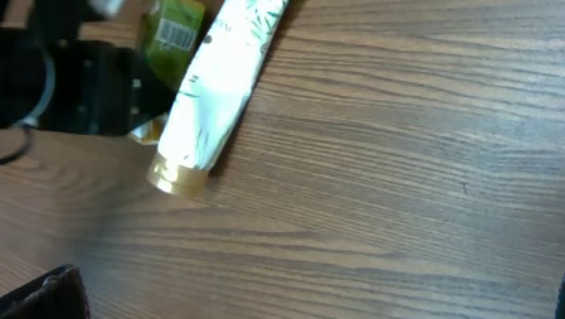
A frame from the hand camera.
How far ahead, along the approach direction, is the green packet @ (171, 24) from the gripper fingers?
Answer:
33.7 cm
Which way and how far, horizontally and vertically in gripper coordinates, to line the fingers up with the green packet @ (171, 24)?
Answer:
12.9 cm to the left / 3.1 cm down
